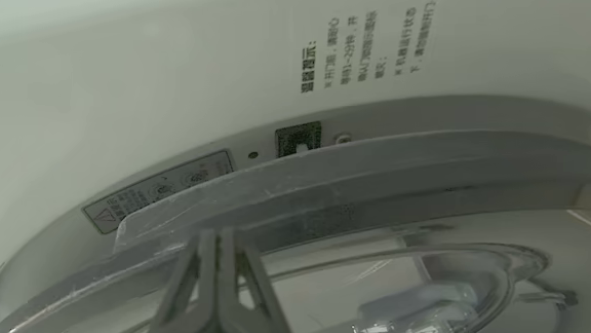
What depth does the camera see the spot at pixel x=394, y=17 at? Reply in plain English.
165 mm.
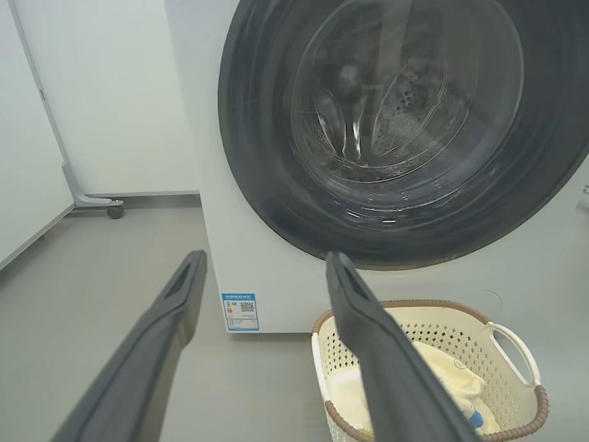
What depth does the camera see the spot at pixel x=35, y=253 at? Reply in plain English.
936 mm.
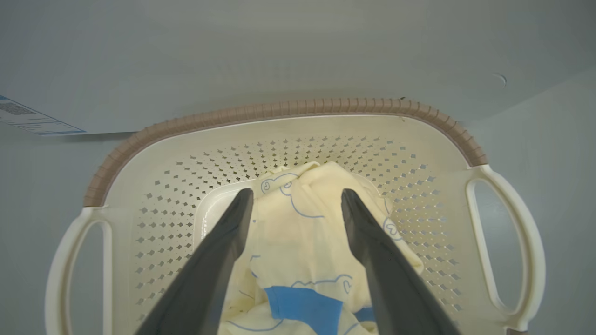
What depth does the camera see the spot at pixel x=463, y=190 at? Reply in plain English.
160 mm.
